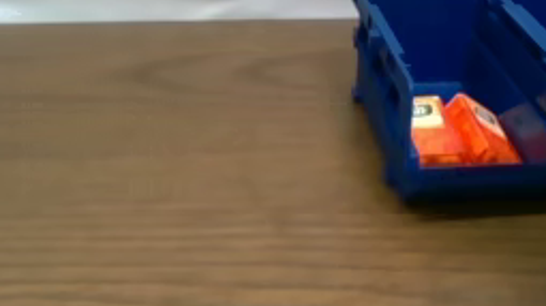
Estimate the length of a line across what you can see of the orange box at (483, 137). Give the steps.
Physical span: about 5.1 cm
Edge pixels: (457, 94), (498, 163)
Span in pixels = sqrt((498 - 457)^2 + (163 - 94)^2) = 80 px
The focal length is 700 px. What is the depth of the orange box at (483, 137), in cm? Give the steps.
Distance from the camera = focal length * physical span / span in pixels = 700 * 5.1 / 80 = 44.6 cm
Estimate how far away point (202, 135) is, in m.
0.458
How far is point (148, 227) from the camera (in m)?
0.378
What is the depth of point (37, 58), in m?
0.541
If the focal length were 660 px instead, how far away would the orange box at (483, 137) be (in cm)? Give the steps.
Distance from the camera = focal length * physical span / span in pixels = 660 * 5.1 / 80 = 42.1 cm
